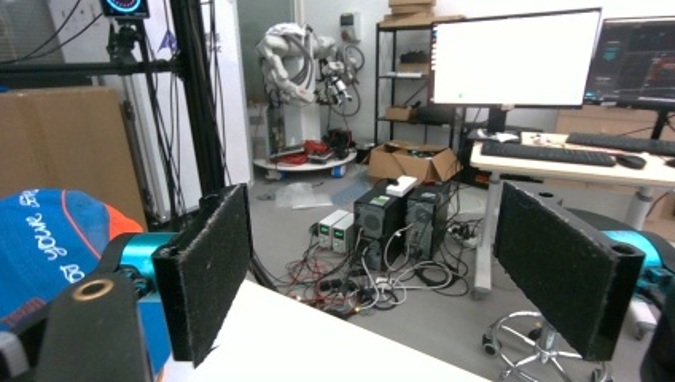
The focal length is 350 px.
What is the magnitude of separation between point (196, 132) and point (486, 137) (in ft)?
4.110

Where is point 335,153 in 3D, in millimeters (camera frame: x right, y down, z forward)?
(-23, -342, 3223)

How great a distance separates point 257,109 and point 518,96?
2.342m

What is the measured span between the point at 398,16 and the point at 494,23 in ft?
5.927

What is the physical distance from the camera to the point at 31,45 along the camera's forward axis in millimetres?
2029

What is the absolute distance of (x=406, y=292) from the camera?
1593 mm

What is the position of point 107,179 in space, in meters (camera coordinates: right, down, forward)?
(-1.210, -0.060, 1.808)

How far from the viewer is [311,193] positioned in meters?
2.785

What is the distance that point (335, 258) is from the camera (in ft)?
6.142

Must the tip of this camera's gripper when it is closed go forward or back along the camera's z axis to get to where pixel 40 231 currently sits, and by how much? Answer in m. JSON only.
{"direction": "forward", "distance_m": 0.191}

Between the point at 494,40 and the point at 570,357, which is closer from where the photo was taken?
the point at 570,357

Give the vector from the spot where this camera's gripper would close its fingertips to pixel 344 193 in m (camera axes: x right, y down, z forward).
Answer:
(0.048, 0.018, 2.681)

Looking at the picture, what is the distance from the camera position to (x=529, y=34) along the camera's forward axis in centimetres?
138.5

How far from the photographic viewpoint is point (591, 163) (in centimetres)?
120.9

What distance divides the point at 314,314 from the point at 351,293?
1047mm

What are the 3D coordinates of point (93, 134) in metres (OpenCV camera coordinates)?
(-1.224, -0.280, 1.720)

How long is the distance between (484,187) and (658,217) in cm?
106.5

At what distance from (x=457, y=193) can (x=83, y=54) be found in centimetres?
261.3

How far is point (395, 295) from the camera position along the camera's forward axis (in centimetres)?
157.4

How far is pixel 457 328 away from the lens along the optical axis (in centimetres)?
138.1

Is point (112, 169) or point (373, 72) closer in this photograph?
point (112, 169)

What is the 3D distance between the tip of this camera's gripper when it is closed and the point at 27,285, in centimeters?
32.9

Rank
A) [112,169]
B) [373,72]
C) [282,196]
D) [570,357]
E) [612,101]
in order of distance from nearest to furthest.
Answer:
[570,357]
[612,101]
[112,169]
[282,196]
[373,72]

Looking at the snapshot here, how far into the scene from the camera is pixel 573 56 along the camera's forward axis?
1340mm

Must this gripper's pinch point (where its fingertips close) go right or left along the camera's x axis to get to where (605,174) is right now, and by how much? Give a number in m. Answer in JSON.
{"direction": "right", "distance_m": 0.869}

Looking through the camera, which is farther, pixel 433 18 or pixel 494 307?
pixel 433 18

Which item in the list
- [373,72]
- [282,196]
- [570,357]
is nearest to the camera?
[570,357]
